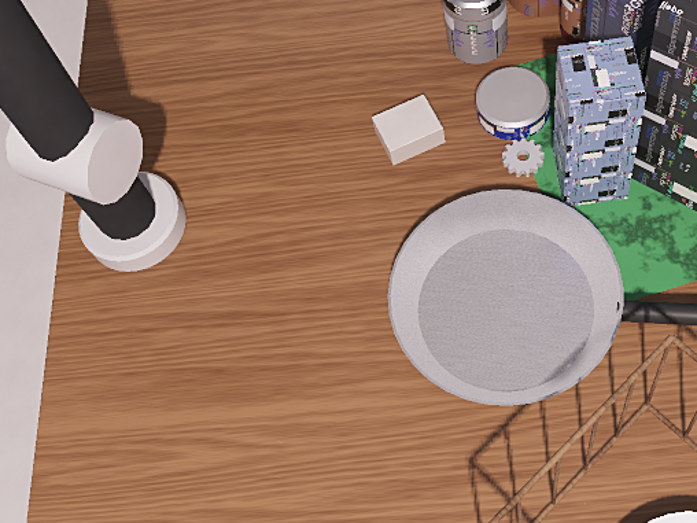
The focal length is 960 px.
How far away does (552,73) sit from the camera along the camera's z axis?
1.132 m

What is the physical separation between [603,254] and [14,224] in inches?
53.38

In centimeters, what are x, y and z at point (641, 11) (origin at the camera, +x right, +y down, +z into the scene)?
(29.2, -24.9, 93.5)

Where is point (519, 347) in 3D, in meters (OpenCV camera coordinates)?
(0.177, 0.090, 0.988)

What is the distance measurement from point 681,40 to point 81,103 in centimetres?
54.9

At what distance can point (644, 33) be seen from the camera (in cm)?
97.4

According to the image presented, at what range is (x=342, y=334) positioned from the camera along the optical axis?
1.033 m

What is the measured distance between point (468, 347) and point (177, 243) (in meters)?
0.355

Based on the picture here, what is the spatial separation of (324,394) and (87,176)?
1.051 feet

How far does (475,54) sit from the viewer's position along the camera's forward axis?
44.62 inches

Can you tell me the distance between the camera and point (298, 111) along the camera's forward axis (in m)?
1.168

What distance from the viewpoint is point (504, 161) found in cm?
108.1

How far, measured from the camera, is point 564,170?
3.249 ft

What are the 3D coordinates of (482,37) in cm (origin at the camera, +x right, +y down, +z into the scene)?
(15.5, -26.0, 110.6)

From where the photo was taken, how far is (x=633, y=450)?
928 millimetres

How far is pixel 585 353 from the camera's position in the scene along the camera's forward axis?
964 millimetres
